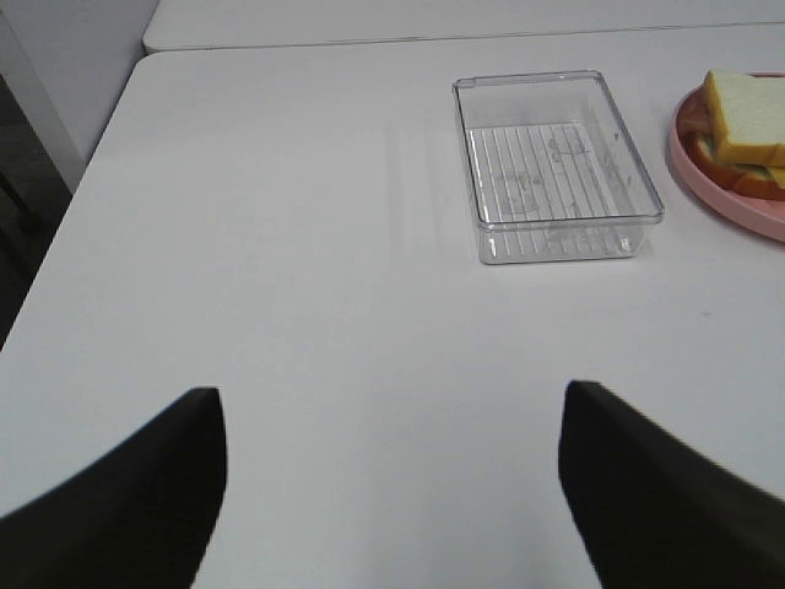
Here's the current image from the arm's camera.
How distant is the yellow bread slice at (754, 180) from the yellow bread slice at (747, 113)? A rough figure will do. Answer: Approximately 55 mm.
